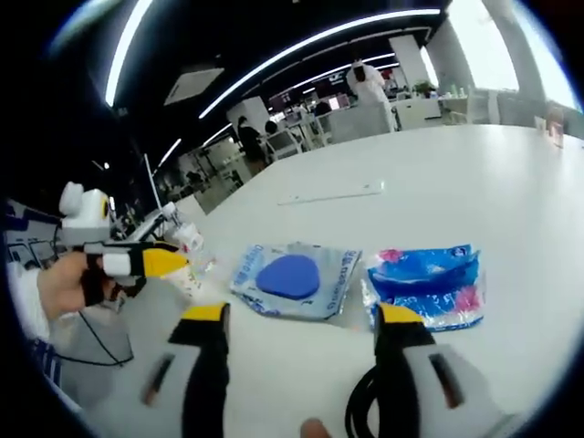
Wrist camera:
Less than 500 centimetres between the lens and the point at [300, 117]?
yes
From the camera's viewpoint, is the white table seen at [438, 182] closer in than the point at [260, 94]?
yes
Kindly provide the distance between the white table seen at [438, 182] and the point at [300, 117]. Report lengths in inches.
139.8 inches
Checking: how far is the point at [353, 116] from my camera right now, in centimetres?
111.4 centimetres
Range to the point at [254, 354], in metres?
0.191 metres
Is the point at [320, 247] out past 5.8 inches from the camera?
yes
